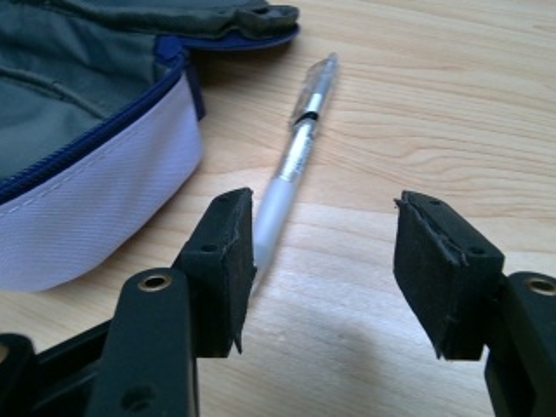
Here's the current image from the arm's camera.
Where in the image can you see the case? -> column 58, row 131
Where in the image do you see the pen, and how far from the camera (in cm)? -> column 296, row 164, 16.3 centimeters
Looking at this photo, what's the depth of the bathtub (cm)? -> Not in frame
